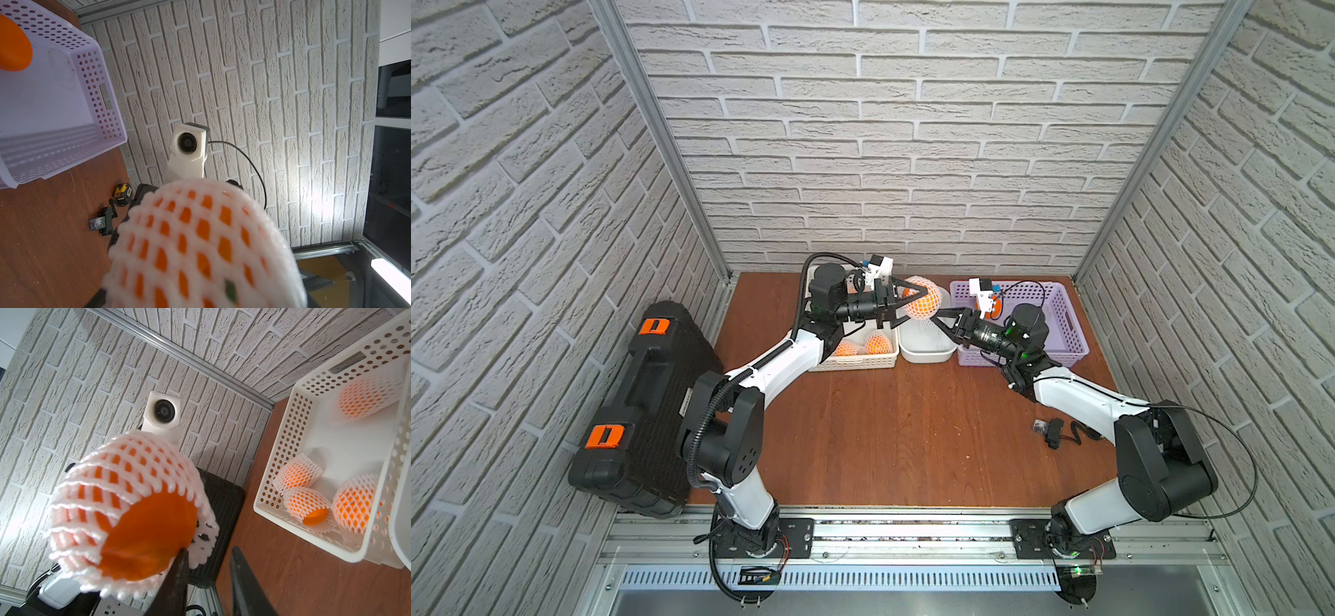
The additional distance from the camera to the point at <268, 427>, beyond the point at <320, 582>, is 387 mm.
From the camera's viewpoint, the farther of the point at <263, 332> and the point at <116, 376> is the point at <116, 376>.
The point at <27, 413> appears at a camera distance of 618 mm.
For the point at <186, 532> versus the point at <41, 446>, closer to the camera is the point at <186, 532>.
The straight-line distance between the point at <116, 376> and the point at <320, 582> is 822 mm.
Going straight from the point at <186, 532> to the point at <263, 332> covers 542 mm.
